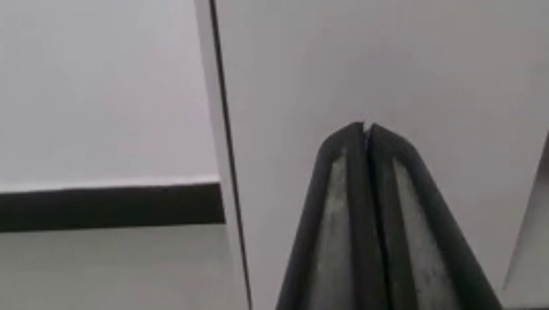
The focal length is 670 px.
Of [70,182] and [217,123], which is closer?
[217,123]

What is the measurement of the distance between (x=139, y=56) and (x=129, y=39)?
2.5 cm

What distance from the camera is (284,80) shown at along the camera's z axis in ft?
1.730

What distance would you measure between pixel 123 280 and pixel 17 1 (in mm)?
410

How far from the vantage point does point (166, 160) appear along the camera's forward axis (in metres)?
0.977

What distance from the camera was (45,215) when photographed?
1027mm

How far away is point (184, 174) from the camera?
0.993 meters

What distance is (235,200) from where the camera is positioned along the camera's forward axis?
60.3cm

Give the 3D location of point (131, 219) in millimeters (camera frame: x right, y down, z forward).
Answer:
(-219, 99, 1032)

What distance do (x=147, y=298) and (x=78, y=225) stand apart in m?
0.175

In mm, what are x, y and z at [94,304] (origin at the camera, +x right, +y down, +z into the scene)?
(-255, 213, 953)

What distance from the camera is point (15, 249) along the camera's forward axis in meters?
1.031

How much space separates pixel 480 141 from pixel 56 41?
21.55 inches

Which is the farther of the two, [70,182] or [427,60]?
[70,182]

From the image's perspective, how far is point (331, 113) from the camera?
550 millimetres

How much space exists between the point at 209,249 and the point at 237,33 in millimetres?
569

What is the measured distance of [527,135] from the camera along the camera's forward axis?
574 mm

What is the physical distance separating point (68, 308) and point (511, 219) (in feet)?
2.057

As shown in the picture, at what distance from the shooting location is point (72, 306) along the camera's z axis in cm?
95.3

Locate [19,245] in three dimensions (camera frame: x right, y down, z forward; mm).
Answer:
(-389, 139, 1034)
